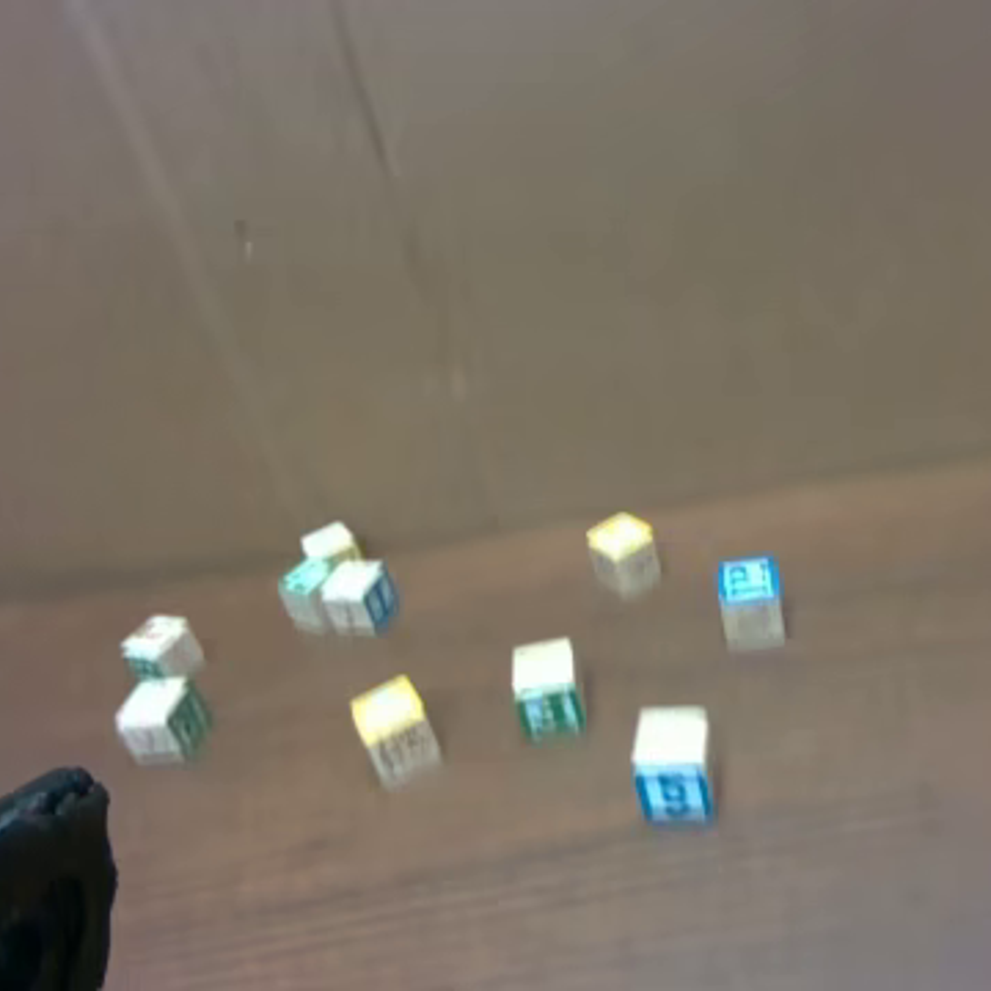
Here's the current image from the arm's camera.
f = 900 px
What's the approach-axis offset to the yellow cube at pixel <395, 728> from the fingertips?
A: 1195 millimetres
B: 435 millimetres
C: 721 millimetres
D: 263 millimetres
D: 263 millimetres
Lateral offset direction of the yellow cube at pixel <395, 728> relative to the TCP: left or right?
A: left
B: right
A: left
How far the fingers are from the green-faced cube at pixel <546, 689>?
A: 1156 millimetres
B: 330 millimetres
C: 618 millimetres
D: 2163 millimetres
B: 330 millimetres
